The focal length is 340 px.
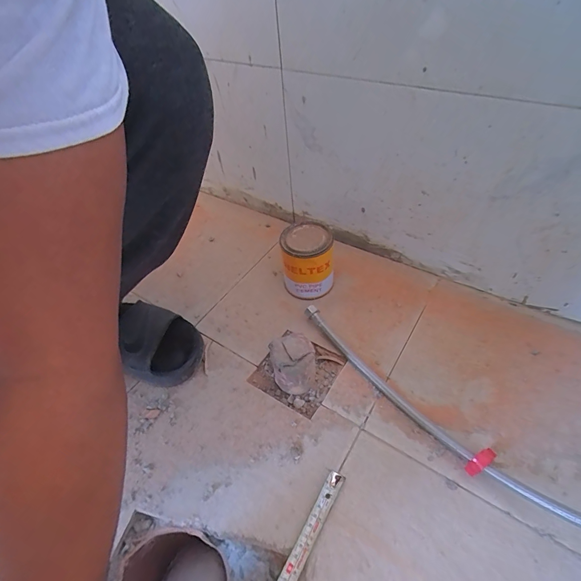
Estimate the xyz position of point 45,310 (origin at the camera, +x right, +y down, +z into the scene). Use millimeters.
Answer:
(-122, 10, 170)

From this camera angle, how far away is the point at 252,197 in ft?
2.46

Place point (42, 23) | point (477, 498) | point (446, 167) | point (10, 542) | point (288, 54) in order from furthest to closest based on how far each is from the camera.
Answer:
point (288, 54)
point (446, 167)
point (477, 498)
point (10, 542)
point (42, 23)

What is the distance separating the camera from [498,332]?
0.50 meters

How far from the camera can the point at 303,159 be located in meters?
0.61

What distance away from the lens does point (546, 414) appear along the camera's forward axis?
420mm

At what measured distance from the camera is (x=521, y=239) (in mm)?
462

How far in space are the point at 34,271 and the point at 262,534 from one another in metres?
0.34

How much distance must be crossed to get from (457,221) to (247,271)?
14.18 inches

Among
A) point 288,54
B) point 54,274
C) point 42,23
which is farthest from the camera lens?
point 288,54

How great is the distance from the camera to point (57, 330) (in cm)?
17.5

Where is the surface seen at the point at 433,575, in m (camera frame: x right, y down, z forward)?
(0.138, 0.274, 0.328)

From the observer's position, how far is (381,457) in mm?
402

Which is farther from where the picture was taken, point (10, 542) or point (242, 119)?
point (242, 119)

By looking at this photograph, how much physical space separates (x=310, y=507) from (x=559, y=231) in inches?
17.62

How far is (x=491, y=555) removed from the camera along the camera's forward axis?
33.5 cm

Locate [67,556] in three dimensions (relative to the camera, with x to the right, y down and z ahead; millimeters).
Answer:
(-137, 164, 210)

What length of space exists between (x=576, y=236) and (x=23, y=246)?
546 millimetres

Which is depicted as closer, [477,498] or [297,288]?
[477,498]

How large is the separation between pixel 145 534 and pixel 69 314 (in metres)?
0.33

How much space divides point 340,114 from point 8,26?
45.3 cm

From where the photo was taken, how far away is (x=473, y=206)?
46.7cm

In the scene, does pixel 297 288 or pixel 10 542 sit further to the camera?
pixel 297 288
